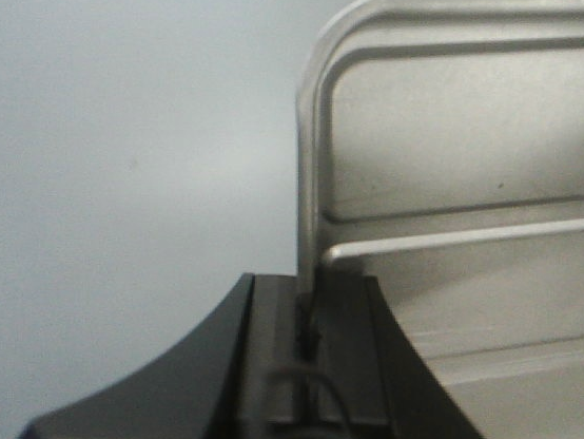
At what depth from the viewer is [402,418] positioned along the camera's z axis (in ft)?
0.240

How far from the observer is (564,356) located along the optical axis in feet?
0.557

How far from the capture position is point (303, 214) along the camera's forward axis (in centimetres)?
12.1

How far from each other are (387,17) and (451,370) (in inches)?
4.32

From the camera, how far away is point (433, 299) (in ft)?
0.496

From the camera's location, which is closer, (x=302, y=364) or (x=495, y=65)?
(x=302, y=364)

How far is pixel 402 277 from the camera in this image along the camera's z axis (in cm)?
14.2

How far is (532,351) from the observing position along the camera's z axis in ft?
0.549

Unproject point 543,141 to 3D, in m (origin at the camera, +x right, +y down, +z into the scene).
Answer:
(0.067, -0.021, 0.137)

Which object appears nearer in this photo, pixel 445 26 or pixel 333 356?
pixel 333 356

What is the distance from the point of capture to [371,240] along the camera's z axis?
0.131 m

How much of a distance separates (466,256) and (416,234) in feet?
0.068

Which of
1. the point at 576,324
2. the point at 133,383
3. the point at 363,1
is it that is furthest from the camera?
the point at 576,324

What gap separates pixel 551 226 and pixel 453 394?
0.210 ft

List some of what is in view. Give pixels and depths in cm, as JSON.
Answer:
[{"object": "silver tray", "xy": [479, 159], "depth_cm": 13.6}]

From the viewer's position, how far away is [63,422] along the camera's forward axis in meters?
0.063

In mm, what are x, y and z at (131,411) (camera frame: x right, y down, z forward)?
(-20, 24, 68)

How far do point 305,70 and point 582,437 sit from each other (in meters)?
0.173
